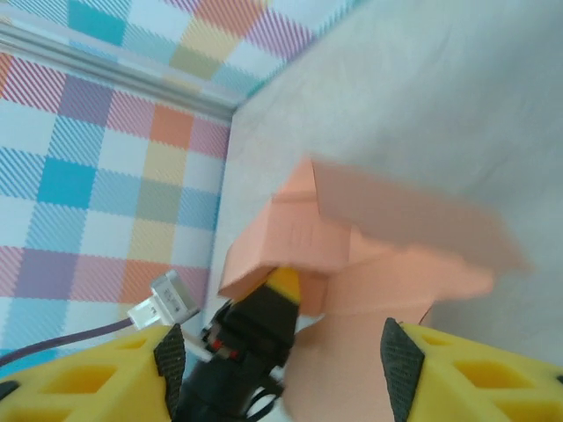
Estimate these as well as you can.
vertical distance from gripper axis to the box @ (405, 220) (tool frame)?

Roughly 5 mm up.

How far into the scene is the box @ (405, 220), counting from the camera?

Approximately 147 mm.

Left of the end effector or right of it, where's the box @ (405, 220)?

Going by the photo, right.

